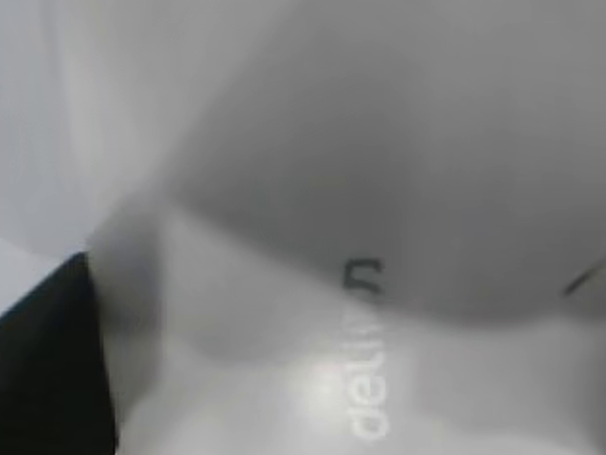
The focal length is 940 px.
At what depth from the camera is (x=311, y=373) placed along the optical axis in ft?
0.356

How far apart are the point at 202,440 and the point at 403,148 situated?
0.042 m

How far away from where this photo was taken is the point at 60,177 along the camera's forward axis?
0.454 ft

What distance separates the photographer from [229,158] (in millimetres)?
101

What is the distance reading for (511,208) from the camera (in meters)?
0.099

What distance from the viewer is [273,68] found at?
3.83 inches

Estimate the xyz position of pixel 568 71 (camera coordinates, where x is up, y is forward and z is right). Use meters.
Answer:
(0.016, 0.094, 0.027)

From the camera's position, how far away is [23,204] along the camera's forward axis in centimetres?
14.1

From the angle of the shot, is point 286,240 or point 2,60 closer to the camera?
point 286,240

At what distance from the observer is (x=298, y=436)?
0.112m

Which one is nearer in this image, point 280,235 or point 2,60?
point 280,235

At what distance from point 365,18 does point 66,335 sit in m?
0.045

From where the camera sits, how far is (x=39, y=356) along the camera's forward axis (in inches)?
3.78

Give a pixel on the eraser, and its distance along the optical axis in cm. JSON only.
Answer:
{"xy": [353, 167], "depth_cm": 9.9}

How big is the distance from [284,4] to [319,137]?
0.014 metres

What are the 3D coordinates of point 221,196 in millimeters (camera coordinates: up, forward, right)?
(3, 102, -9)

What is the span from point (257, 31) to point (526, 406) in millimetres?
51
